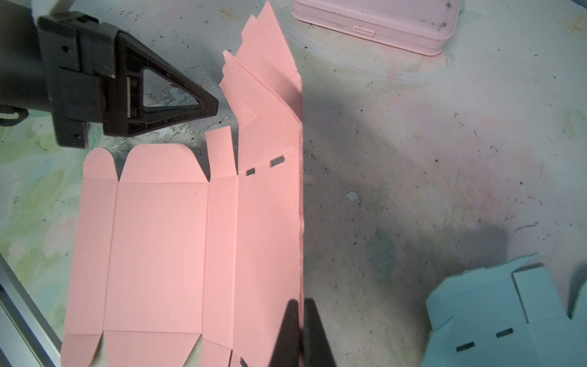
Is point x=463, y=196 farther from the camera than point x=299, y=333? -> yes
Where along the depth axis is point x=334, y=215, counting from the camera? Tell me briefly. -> The z-distance from the camera to point x=334, y=215 is 22.8 centimetres.
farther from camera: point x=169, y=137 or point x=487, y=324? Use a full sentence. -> Between point x=487, y=324 and point x=169, y=137, the one that lies farther from the camera is point x=169, y=137.
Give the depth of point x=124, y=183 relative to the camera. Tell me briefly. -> The scene depth at point x=124, y=183 is 22.4 centimetres.
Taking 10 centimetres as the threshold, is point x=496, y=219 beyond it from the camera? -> yes
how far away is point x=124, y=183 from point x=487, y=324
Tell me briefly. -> The estimated distance from point x=124, y=183 to point x=487, y=324 is 39.3 centimetres.
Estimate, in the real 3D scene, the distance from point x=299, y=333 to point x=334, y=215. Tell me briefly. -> The straight-line distance between point x=299, y=333 and point x=334, y=215 is 16.0 centimetres.
